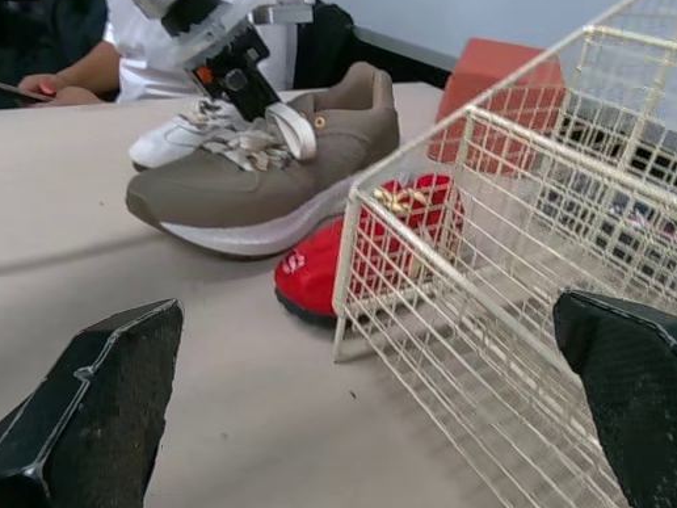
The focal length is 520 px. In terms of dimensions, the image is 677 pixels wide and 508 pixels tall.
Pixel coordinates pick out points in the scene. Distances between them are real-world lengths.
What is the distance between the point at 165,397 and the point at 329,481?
0.16 metres

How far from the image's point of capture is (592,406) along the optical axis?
89 mm

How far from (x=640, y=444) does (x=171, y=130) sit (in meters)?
0.44

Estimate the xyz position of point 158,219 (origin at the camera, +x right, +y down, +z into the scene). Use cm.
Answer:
(-11.9, -2.2, 33.2)

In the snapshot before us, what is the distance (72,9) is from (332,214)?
1.08m

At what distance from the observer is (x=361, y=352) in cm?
29.7

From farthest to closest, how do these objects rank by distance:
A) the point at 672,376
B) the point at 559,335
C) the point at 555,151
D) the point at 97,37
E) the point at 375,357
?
the point at 97,37, the point at 375,357, the point at 555,151, the point at 559,335, the point at 672,376

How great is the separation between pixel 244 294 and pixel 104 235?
122 millimetres

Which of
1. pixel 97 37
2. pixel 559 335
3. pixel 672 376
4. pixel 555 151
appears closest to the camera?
pixel 672 376

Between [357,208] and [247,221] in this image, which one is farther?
[247,221]

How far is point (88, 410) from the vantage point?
2.47 inches

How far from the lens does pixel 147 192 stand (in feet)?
1.07

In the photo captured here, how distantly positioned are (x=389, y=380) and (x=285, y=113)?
0.657ft

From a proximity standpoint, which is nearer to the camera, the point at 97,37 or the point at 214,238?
the point at 214,238

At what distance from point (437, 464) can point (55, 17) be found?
51.32 inches

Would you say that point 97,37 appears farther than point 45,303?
Yes

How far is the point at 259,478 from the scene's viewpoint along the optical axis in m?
0.22

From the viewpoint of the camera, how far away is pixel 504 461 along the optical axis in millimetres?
241

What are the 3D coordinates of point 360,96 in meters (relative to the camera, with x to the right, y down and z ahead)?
(0.018, -0.135, 0.442)

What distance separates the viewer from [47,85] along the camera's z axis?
2.900 feet

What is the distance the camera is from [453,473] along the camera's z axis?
237mm

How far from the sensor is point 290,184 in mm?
345

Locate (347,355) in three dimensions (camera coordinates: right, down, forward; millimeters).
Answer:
(4, 58, 294)
